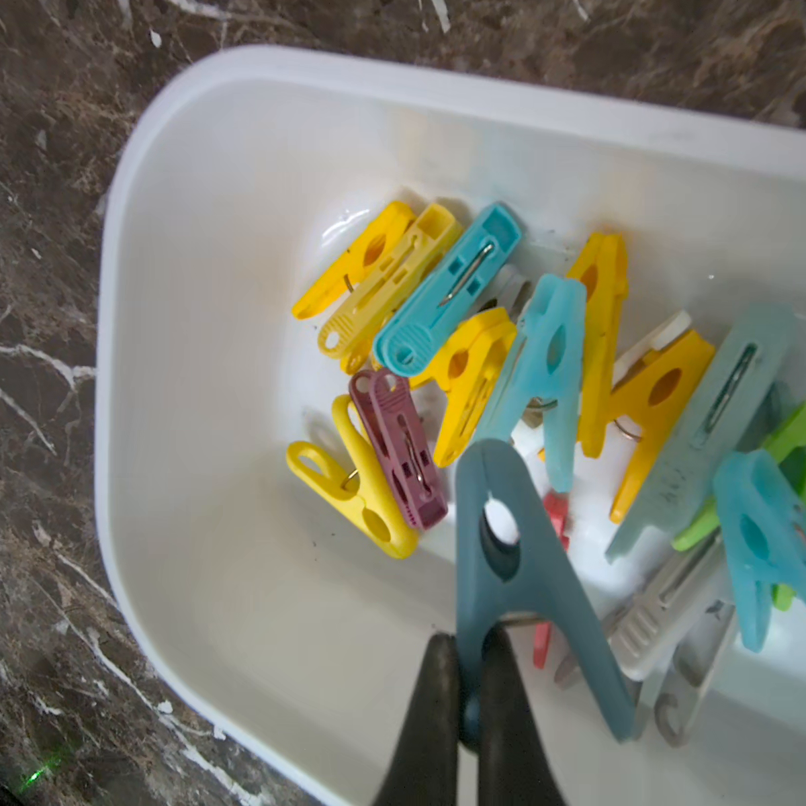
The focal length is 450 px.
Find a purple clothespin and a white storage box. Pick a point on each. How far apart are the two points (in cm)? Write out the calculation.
Purple clothespin: pixel (378, 390), depth: about 14.3 cm
White storage box: pixel (235, 136), depth: about 11.1 cm
Gap in the image plane: about 6.4 cm
Depth gap = 14.3 - 11.1 = 3.2 cm
Total distance = sqrt(gap in the image plane^2 + depth gap^2) = sqrt(6.4^2 + 3.2^2) = 7.2 cm
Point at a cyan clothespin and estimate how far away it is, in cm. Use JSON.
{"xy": [776, 544], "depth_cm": 10.2}
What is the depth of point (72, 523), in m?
0.252
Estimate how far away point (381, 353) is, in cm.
12.2
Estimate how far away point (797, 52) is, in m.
0.113
